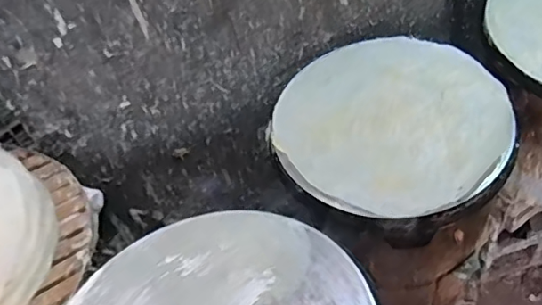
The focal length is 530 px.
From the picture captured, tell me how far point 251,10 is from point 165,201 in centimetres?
45.0

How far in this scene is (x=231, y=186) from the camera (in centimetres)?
123.4

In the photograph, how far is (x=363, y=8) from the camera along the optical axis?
1.063 m

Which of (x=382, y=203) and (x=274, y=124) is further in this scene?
(x=274, y=124)

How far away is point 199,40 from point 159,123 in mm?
182

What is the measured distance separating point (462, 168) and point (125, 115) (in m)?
0.597

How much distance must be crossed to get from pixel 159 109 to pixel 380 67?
407mm

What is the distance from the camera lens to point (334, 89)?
0.918 meters

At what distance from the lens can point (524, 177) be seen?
3.656 feet

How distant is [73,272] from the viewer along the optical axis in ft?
2.763

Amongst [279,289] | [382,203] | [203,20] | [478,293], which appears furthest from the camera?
[478,293]

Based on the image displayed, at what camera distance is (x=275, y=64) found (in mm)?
1079

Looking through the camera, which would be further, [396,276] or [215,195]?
[215,195]

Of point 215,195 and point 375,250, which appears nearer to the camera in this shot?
point 375,250

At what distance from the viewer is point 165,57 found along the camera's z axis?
0.971 m

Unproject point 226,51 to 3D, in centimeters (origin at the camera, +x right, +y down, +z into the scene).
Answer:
(-7.2, -18.4, 101.2)

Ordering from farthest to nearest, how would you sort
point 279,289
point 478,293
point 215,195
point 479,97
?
point 478,293
point 215,195
point 479,97
point 279,289

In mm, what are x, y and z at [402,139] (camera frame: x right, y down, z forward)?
(209, -20, 818)

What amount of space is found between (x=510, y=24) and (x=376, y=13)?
0.922ft

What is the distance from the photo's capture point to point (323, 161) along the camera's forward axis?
81.4cm

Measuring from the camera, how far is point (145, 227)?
1203 mm

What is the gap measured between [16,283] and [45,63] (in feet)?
1.063

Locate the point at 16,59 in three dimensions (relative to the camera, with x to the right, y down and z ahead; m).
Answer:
(-0.357, -0.138, 0.887)
